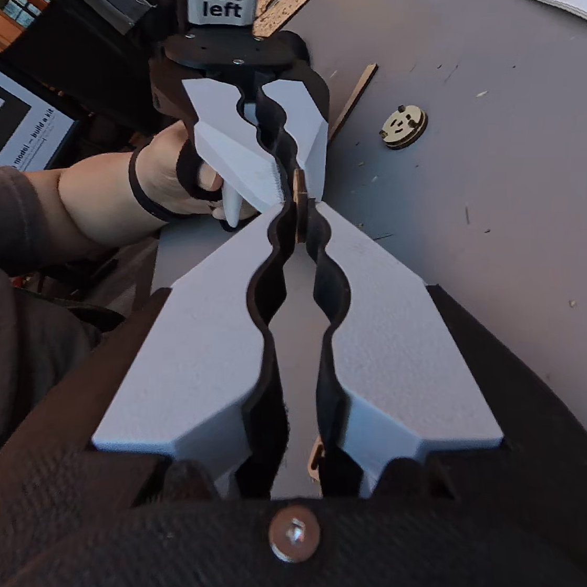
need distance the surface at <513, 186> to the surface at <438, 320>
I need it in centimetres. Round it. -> 11 centimetres.
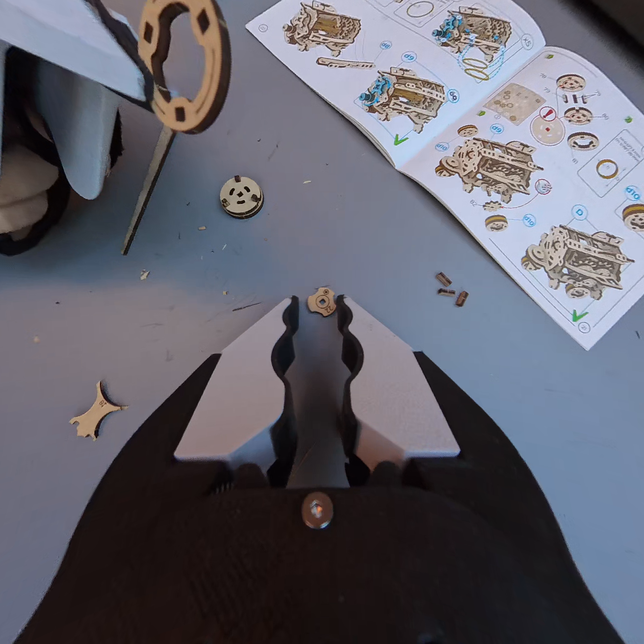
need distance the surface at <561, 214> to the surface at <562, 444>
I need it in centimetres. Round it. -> 13 centimetres.
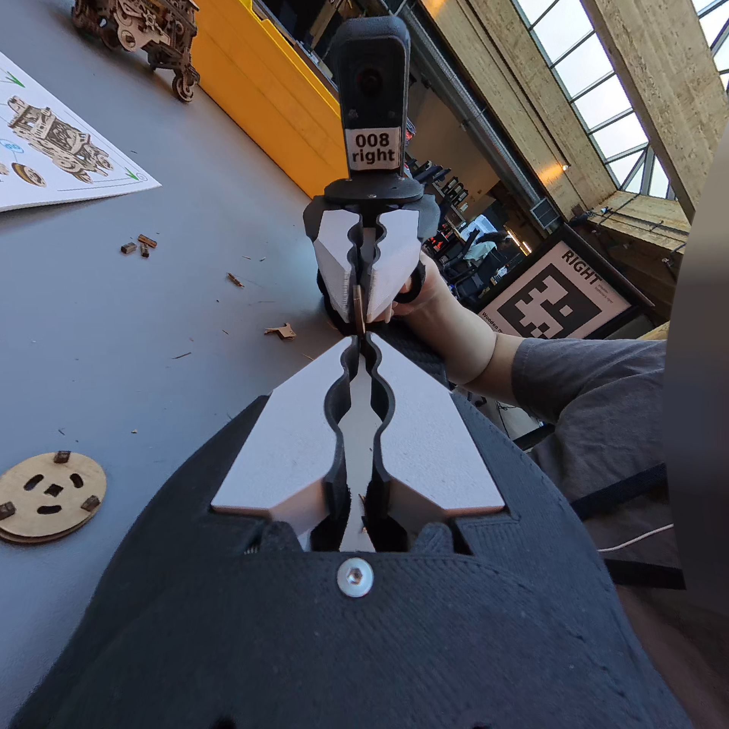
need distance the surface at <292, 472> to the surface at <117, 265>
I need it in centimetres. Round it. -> 16 centimetres.
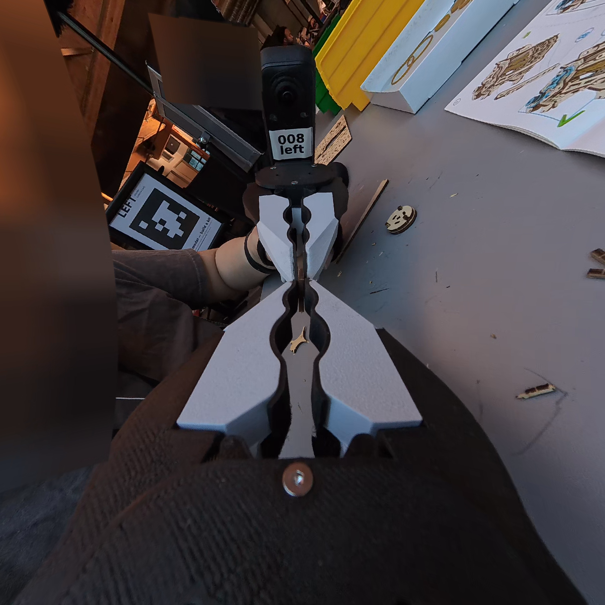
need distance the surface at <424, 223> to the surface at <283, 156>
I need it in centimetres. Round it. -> 15 centimetres.
